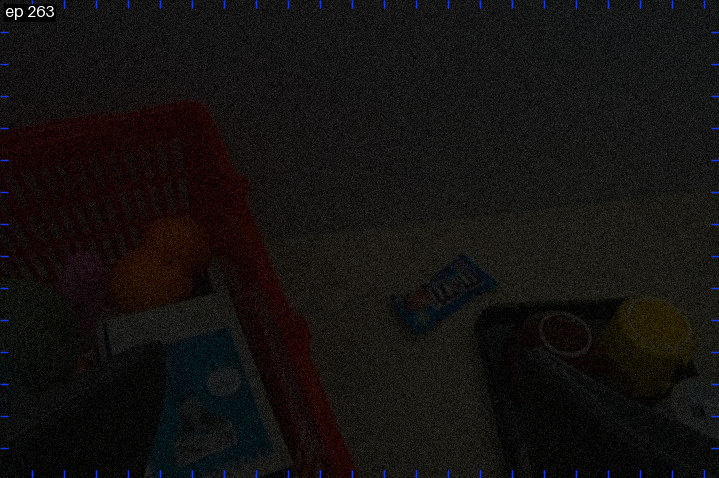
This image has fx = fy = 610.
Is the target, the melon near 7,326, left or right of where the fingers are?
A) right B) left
B
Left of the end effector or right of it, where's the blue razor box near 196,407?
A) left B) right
A
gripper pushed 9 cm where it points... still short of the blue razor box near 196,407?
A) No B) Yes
B
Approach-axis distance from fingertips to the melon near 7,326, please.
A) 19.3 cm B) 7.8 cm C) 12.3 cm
A
